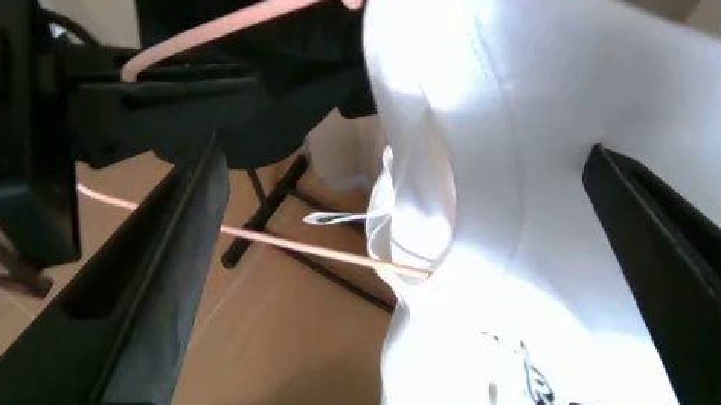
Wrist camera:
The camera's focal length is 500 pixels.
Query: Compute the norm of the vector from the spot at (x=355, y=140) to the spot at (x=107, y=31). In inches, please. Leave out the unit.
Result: 30.9
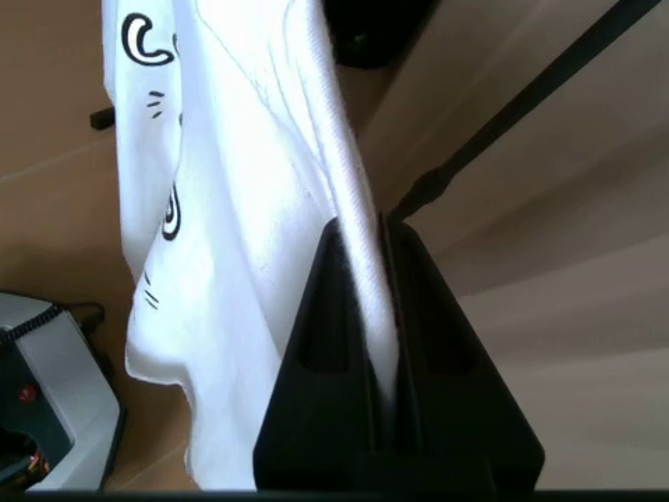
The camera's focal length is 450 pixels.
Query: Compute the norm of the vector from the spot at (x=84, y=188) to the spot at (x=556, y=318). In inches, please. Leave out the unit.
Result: 45.2
